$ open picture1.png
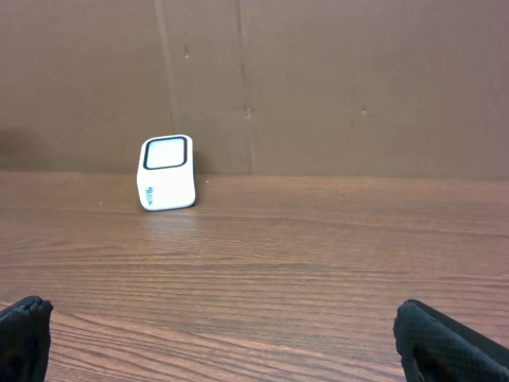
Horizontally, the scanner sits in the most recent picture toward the left.
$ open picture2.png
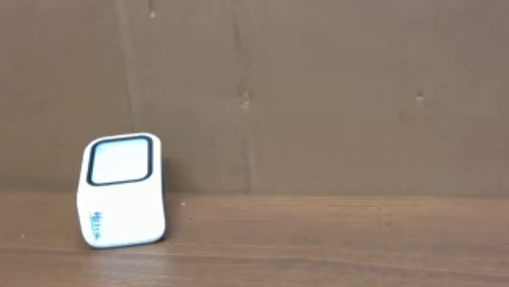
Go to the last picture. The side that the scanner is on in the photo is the left.
